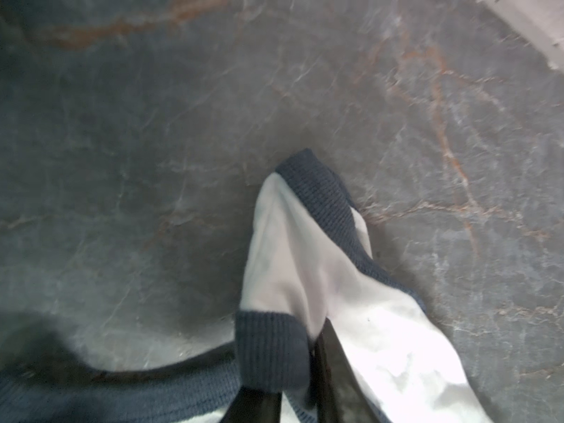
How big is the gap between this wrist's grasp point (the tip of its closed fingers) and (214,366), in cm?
3.8

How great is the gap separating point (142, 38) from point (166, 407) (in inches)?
5.25

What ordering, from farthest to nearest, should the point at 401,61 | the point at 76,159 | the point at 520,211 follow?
1. the point at 520,211
2. the point at 401,61
3. the point at 76,159

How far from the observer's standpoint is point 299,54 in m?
0.101

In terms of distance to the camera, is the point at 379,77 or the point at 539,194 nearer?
the point at 379,77

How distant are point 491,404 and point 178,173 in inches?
8.49

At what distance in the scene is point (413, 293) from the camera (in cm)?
11.8

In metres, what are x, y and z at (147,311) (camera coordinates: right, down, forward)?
(-0.052, 0.036, 0.098)

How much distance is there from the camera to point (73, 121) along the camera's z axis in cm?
8.8

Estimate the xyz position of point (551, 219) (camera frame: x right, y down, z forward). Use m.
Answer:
(0.172, 0.005, 0.139)

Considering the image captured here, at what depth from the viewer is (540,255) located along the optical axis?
13.9cm

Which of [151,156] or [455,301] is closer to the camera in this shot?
[151,156]

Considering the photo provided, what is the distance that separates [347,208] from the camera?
103 millimetres

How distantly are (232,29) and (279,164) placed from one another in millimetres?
53

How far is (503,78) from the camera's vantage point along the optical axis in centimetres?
12.2

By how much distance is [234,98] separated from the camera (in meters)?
0.097

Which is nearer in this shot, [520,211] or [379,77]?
[379,77]

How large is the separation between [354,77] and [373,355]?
124mm

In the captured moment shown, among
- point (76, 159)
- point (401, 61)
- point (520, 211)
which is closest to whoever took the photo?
point (76, 159)

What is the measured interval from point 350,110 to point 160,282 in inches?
4.18

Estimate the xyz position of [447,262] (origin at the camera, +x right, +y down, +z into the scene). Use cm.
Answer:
(9.1, 2.6, 12.5)

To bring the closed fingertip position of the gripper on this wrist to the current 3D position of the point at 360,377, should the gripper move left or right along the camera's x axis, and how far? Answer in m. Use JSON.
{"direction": "right", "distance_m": 0.031}

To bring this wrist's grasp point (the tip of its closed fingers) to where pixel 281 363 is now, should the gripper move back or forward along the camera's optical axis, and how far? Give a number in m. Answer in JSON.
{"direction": "back", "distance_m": 0.025}

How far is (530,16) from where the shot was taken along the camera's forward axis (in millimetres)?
123

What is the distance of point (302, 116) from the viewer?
0.103 meters

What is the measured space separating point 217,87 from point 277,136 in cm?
2.9

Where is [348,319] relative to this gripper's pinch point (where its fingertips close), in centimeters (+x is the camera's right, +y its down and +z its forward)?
(2.4, -0.2, 1.1)
